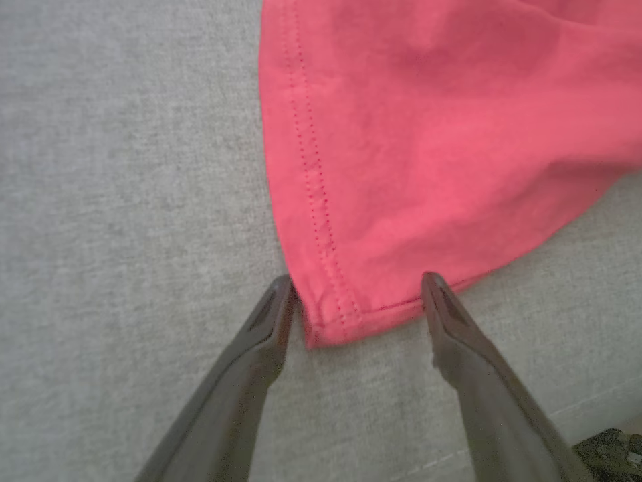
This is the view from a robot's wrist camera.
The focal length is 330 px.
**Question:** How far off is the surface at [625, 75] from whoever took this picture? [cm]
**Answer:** Roughly 12.4 centimeters

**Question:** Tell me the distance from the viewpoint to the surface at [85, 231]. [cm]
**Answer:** Roughly 10.1 centimeters

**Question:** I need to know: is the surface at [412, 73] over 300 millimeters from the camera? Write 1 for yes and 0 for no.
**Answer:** 0

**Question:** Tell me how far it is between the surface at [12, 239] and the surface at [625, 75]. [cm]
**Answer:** Roughly 22.9 centimeters

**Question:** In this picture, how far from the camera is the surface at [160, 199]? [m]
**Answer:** Roughly 0.107 meters

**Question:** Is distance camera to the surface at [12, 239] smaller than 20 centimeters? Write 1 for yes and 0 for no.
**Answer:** 1

